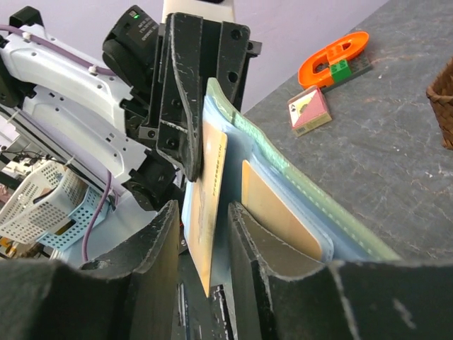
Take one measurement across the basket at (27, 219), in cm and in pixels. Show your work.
True size ~ 24.6 cm
Edges: (15, 241), (69, 170)
Size in pixels = sqrt((69 - 15)**2 + (241 - 170)**2) = 89 px
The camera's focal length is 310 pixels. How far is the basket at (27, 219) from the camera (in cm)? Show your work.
Distance = focal length * true size / size in pixels = 310 * 24.6 / 89 = 85.7 cm
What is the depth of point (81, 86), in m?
0.379
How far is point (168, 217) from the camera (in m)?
0.116
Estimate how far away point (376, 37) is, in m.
0.599
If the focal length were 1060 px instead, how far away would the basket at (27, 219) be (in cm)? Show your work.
Distance = focal length * true size / size in pixels = 1060 * 24.6 / 89 = 293.0 cm
